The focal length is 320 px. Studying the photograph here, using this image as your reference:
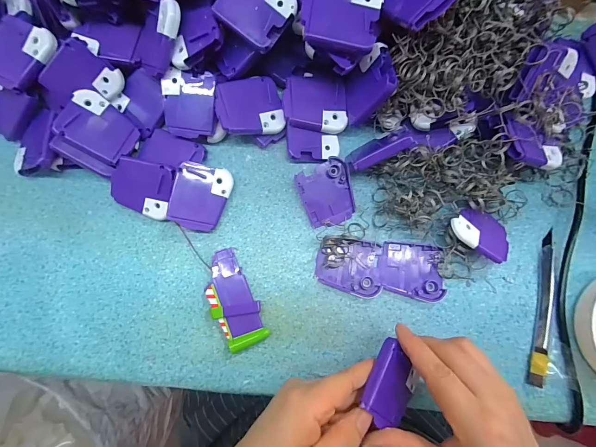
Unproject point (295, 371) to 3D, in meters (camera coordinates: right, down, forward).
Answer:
(-0.003, 0.136, 0.291)

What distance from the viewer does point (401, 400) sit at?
0.825 ft

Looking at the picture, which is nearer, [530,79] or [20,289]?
[530,79]

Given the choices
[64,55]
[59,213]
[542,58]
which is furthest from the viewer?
[59,213]

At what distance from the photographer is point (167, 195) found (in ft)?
0.962

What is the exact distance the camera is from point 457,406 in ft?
0.676

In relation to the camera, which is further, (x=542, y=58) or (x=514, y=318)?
(x=514, y=318)

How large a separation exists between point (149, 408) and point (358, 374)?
0.595 m

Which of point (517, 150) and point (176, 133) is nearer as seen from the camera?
point (517, 150)

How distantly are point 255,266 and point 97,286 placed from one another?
150mm

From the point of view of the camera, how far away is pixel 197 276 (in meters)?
0.305

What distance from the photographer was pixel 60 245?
1.002 feet

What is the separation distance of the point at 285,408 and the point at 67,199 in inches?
11.08

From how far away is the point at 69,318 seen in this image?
0.294 metres

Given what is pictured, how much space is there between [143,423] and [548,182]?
0.770 metres

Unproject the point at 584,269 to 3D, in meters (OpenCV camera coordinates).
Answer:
(0.275, 0.044, 0.307)

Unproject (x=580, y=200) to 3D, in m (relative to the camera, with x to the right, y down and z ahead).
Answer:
(0.278, -0.023, 0.313)

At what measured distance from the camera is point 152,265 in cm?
30.4

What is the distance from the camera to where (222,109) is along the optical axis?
11.45 inches

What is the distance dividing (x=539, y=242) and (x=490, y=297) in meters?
0.075

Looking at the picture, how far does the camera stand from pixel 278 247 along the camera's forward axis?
0.310 meters

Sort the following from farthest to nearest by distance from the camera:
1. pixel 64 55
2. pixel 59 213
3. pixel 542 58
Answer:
pixel 59 213, pixel 64 55, pixel 542 58

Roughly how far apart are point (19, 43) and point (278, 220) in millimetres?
278
